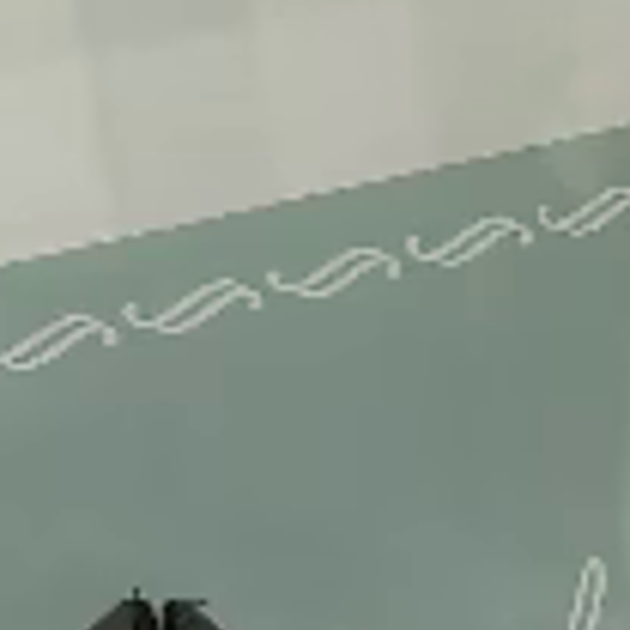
Along the viewing direction, how far away is the point at (69, 578), in centimeters? -> 32.0
Distance of the point at (93, 360) from camera < 70 centimetres? -> yep
Report the depth value at the point at (45, 614). Measure in centimeters. -> 31.9
I need to know: is the point at (51, 57) over 10 centimetres from the camera? -> yep
How far away from the viewer does the point at (427, 311) sit, in centimeters? -> 34.9
Camera-to-point at (208, 245) range, in centimeters? -> 32.5
How far away from the viewer does the point at (251, 451) sit, in centimeters? -> 33.5
